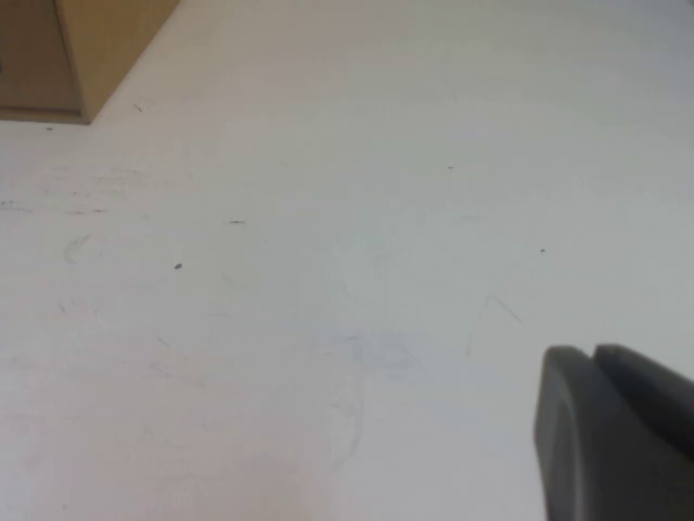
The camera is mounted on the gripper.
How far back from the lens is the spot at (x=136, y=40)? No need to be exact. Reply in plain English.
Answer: 522 millimetres or so.
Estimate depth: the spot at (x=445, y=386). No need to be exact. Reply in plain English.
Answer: Roughly 282 millimetres.
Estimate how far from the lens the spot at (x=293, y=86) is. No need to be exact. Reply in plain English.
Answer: It's about 502 millimetres away.
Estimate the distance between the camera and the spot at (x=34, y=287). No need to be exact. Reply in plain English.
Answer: It's about 328 millimetres away.
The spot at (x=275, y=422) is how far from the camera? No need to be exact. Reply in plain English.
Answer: 267 millimetres or so.
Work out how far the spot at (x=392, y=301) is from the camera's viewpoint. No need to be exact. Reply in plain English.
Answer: Looks like 322 millimetres.
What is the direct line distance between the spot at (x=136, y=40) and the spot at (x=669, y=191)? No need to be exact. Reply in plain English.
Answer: Close to 402 millimetres.
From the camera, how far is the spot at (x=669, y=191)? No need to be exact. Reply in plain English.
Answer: The camera is 396 millimetres from the spot at (x=669, y=191).
